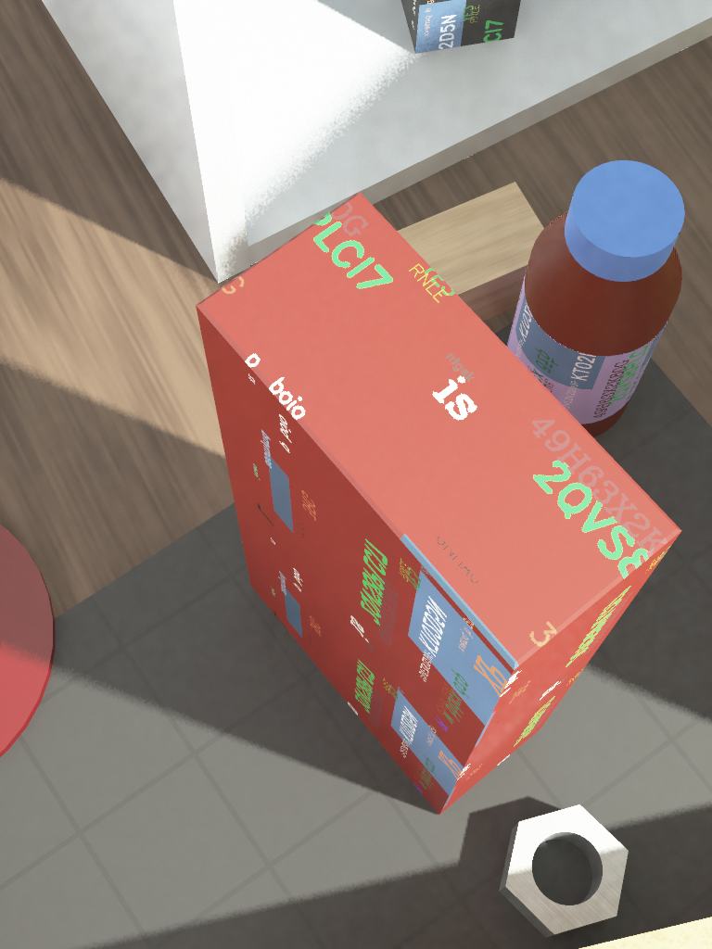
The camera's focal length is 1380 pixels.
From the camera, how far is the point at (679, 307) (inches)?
Around 18.9 inches.

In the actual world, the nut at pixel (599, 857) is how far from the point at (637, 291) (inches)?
Around 6.3 inches.

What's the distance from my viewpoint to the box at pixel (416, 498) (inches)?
Around 9.9 inches.

